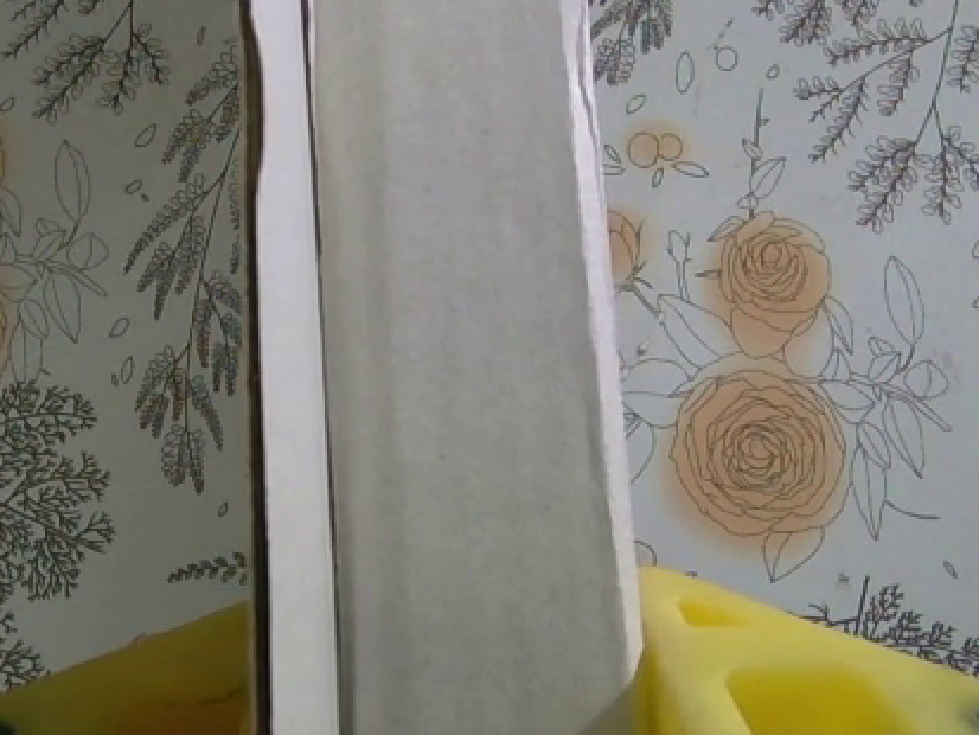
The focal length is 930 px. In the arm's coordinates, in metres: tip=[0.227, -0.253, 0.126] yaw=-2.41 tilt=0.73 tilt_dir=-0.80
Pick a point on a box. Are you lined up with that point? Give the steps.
Box: at (434, 304)
Where the gripper would land, going straight down: (492, 619)
Error right in the picture ≈ -0.004 m
Error up in the picture ≈ 0.026 m
Picture right, in the arm's axes = (cos(yaw), sin(yaw)) = (cos(-2.41), sin(-2.41)) = (-0.744, -0.668)
Picture up, in the arm's axes = (-sin(yaw), cos(yaw)) = (0.668, -0.744)
Move = error right * picture right + error up * picture up = -0.004 * (-0.744, -0.668) + 0.026 * (0.668, -0.744) = (0.020, -0.017) m
Goal = tip + move = (0.227, -0.253) + (0.020, -0.017) = (0.247, -0.270) m
Length of the move = sqrt(0.020^2 + (-0.017)^2) = 0.026 m
Lined up (within 0.02 m)? 0.026 >= 0.02, so no
